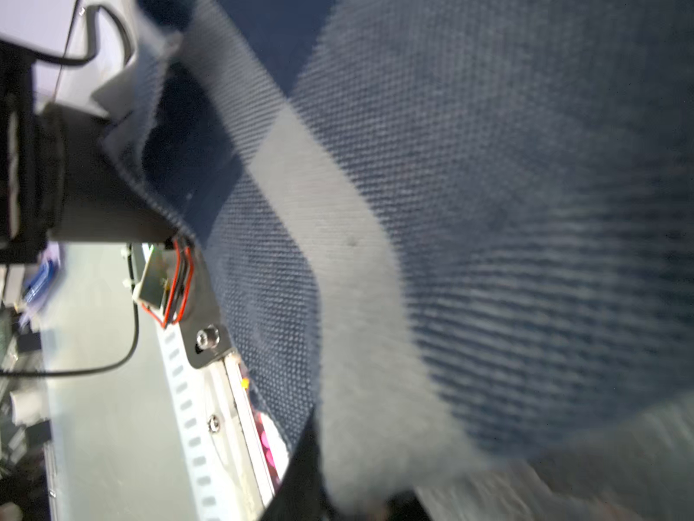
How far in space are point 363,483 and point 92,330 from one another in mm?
349

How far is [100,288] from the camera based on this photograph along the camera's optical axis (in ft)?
0.90

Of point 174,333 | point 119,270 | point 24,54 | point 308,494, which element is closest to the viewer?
point 308,494

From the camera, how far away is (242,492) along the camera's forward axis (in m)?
0.15

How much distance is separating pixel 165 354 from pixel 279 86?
19.3cm

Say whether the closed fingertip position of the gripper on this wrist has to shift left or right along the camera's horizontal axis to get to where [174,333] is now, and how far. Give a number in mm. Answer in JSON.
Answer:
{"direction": "left", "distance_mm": 114}

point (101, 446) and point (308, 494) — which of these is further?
point (101, 446)

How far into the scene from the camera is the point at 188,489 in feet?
0.61

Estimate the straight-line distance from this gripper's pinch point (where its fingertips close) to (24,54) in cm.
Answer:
17.7

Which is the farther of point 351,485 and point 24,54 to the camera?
point 24,54

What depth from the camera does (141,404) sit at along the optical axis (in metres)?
0.23

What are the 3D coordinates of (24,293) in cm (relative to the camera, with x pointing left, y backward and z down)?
(47.6, -41.6, 4.5)

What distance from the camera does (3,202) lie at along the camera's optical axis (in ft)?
0.36

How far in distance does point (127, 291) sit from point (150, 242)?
115 mm

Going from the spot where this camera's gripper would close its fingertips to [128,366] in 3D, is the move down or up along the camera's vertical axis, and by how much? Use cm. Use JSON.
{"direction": "down", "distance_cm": 3.3}

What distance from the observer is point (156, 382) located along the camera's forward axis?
0.689 feet

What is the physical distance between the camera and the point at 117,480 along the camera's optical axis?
0.26 metres

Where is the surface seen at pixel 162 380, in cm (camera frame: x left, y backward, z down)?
(13.2, -20.5, 7.9)

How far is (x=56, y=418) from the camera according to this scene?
0.38m

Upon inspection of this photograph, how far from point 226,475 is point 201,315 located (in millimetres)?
85

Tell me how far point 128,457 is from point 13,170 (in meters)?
0.24

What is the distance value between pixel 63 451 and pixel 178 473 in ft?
1.05

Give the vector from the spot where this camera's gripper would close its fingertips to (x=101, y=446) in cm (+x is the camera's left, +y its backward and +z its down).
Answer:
(24.2, -18.8, 12.3)

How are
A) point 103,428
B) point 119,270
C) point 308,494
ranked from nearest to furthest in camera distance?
point 308,494 → point 119,270 → point 103,428

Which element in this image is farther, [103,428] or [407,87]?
[103,428]

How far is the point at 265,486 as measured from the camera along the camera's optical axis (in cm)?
14.5

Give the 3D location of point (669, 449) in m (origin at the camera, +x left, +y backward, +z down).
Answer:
(-0.070, -0.066, 0.039)
